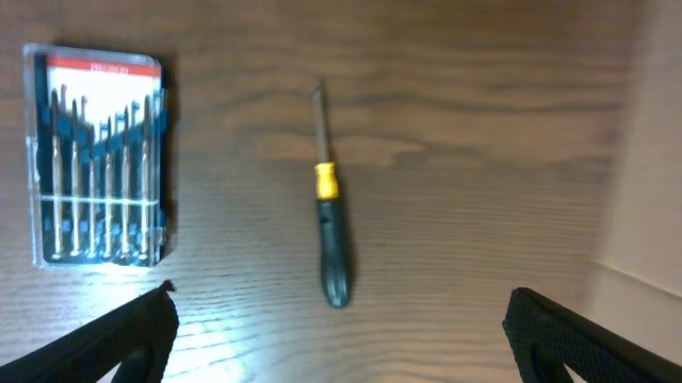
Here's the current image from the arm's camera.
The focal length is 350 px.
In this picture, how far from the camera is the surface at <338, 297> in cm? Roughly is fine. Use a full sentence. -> The depth at the surface at <338, 297> is 23 centimeters.
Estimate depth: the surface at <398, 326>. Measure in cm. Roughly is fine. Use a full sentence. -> The surface at <398, 326> is at a depth of 26 centimeters.
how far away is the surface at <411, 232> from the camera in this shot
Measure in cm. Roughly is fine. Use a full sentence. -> Relative to the camera, the surface at <411, 232> sits at a depth of 25 centimeters.
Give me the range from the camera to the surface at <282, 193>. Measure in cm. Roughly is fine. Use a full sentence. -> The camera is separated from the surface at <282, 193> by 23 centimeters.
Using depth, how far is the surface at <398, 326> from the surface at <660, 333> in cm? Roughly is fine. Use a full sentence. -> From the surface at <398, 326> to the surface at <660, 333> it is 18 centimeters.
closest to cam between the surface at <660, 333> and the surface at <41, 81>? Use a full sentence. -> Looking at the surface at <660, 333> and the surface at <41, 81>, what sits nearer the lens is the surface at <41, 81>.
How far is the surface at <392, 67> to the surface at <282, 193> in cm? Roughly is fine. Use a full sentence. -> Going straight from the surface at <392, 67> to the surface at <282, 193> covers 11 centimeters.
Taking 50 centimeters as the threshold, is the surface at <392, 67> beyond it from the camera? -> No.
